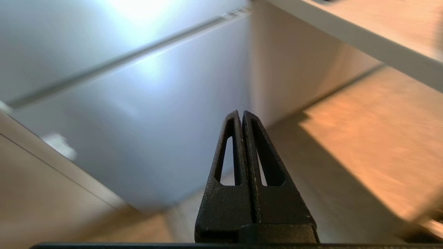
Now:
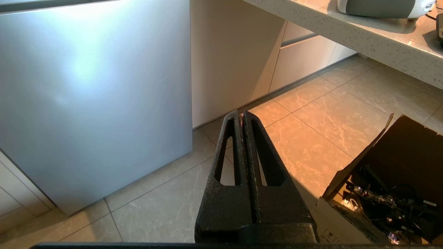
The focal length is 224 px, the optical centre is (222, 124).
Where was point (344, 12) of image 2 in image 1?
out of view
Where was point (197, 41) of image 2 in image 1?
[256, 52]
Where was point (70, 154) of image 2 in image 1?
[145, 175]
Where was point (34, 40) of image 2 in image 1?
[107, 94]
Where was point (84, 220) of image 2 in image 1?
[161, 221]
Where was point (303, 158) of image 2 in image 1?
[380, 165]
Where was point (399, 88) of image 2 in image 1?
out of view
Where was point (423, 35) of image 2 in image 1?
out of view
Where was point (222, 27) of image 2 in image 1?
[285, 31]
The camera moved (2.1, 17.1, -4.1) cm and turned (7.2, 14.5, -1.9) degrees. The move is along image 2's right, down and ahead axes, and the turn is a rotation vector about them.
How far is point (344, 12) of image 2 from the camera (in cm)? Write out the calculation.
Same point in image 1: out of view, so can't triangulate
Depth by eye ≈ 42.3 cm
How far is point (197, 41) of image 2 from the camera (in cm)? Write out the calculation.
Same point in image 1: (256, 52)
Lens distortion: small
With the camera's turn undone = (256, 52) rotated by (-7.2, -14.5, 1.9) degrees = (201, 83)
Disparity in y = 83 - 41 = 42 px
Pixels from centre = 83 - 124 = -41 px
Depth = (focal length × move down - pixels from centre × move ahead) / disparity = (224 × 17.1 - (-41) × (-4.1)) / 42 = (3830.4 - 168.1) / 42 = 3662.3 / 42 = 87.2 cm
